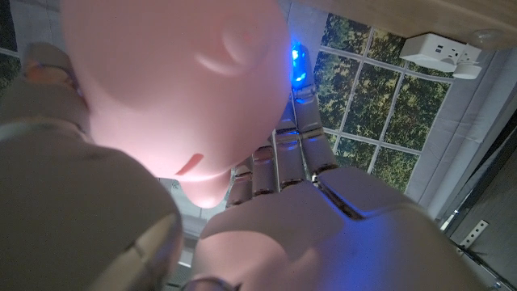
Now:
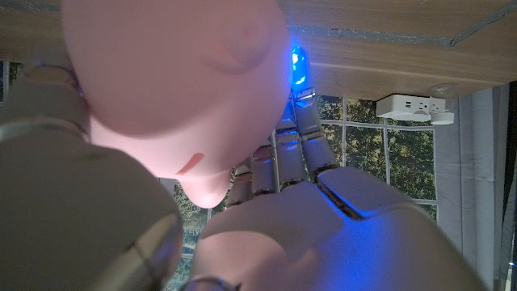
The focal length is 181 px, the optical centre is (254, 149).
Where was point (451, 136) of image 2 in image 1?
[466, 93]
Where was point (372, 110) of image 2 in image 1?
[398, 49]
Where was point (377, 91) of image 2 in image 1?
[412, 26]
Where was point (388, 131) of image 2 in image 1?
[405, 76]
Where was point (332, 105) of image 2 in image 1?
[356, 34]
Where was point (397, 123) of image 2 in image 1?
[417, 69]
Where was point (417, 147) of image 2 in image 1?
[426, 99]
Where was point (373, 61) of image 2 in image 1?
out of view
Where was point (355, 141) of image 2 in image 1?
[368, 82]
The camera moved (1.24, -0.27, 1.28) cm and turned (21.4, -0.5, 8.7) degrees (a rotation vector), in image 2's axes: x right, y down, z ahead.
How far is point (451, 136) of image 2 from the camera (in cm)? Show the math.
In image 1: (466, 93)
Lens distortion: small
Without the rotation = (466, 93) rotated by (-21.4, 0.5, -8.7) degrees = (449, 133)
Shift in y = 133 - 136 = -3 px, too small to triangulate
Depth ~ 53.2 cm
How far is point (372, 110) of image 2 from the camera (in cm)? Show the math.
In image 1: (398, 49)
Lens distortion: small, but non-square pixels can throw off triangulation
Depth ~ 57.4 cm
